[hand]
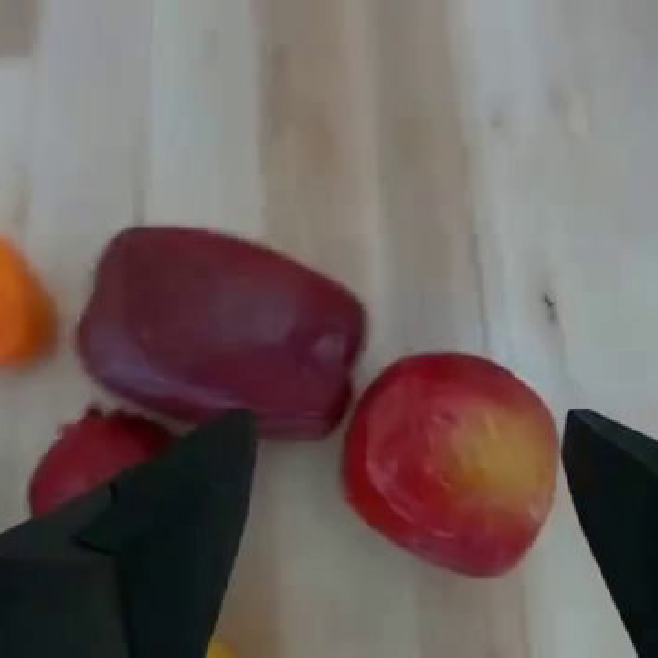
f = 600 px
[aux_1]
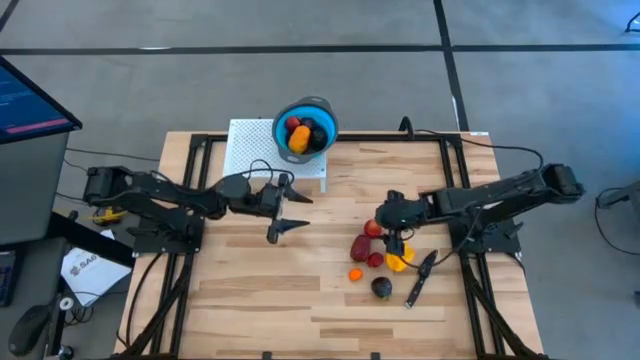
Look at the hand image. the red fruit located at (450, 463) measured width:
55 millimeters
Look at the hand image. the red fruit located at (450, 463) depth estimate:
146 millimeters
